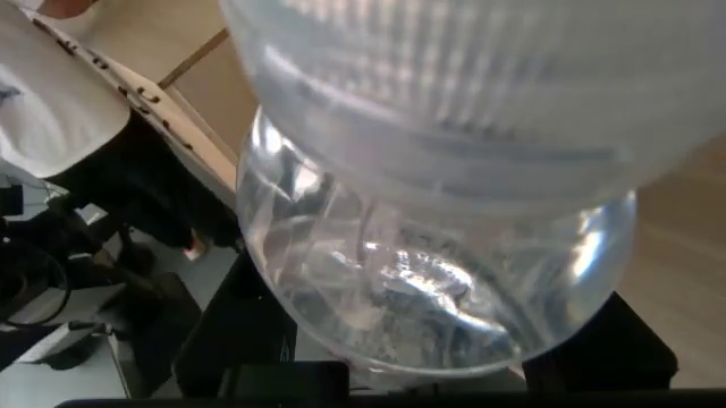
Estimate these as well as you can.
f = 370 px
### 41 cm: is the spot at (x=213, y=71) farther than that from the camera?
yes

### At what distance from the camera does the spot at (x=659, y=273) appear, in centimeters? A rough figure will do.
47 cm

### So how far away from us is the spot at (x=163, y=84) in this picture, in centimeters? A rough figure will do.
71 cm

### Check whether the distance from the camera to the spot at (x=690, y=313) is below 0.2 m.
no

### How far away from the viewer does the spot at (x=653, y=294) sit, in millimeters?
463 mm

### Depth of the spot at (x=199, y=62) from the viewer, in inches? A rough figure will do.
29 in

